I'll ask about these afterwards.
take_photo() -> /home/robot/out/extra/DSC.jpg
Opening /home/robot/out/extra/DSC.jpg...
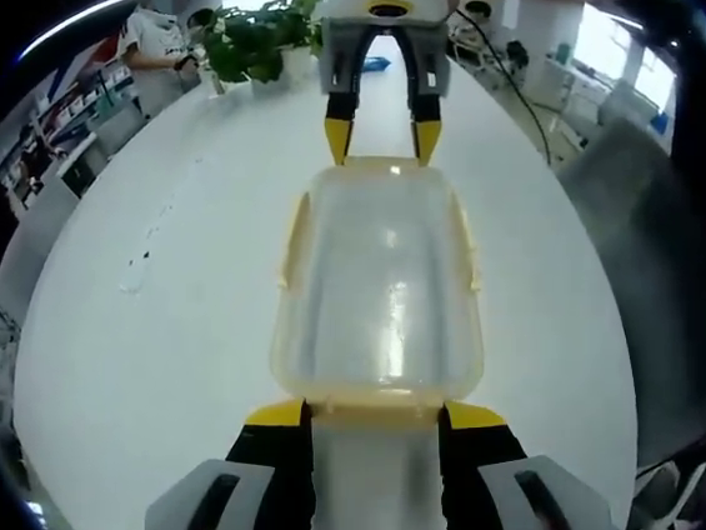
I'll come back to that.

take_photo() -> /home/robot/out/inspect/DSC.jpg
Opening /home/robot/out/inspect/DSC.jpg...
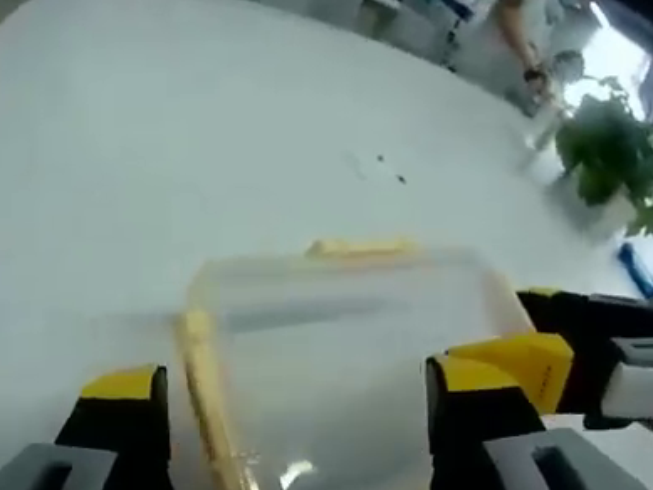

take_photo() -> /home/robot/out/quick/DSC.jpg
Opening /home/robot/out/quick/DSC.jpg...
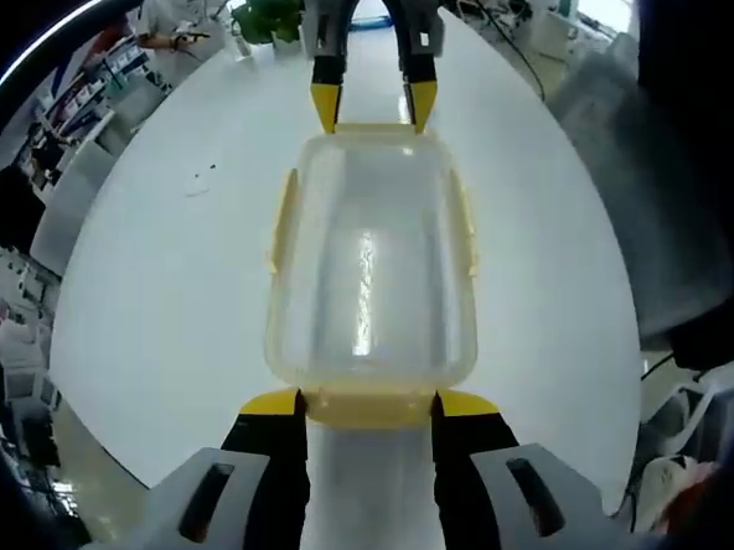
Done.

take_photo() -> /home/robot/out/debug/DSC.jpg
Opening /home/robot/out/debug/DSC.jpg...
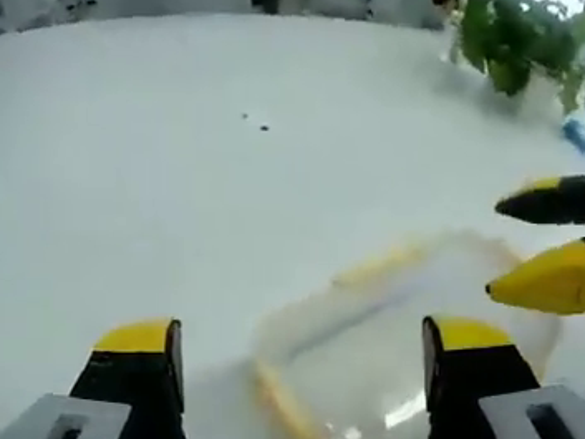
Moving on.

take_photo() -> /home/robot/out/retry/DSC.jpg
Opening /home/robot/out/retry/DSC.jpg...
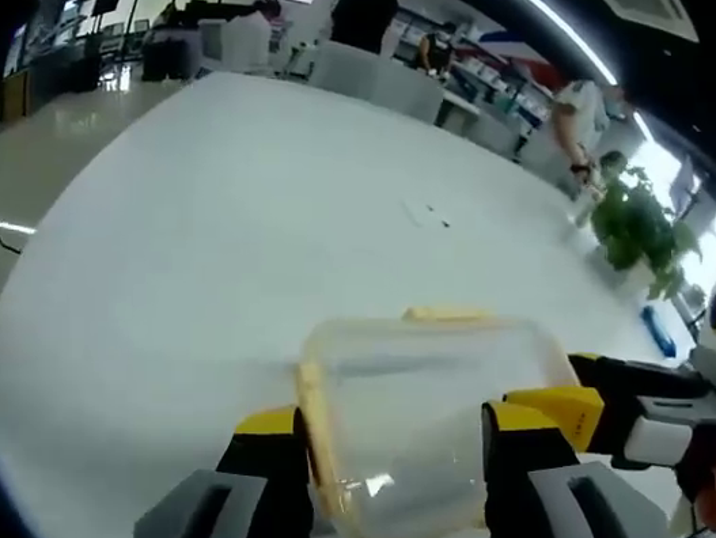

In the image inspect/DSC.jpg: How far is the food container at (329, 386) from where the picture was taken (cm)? About 18.7 cm
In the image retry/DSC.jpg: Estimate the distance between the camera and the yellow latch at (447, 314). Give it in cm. About 18.2 cm
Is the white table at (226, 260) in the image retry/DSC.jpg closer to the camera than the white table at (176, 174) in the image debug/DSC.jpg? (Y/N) Y
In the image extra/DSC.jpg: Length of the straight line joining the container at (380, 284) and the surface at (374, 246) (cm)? About 3.8 cm
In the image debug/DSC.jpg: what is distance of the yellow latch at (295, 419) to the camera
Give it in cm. About 18.6 cm
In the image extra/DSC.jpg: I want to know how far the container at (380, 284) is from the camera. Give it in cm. About 21.5 cm
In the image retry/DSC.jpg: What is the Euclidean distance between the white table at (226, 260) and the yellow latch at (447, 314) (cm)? About 17.8 cm
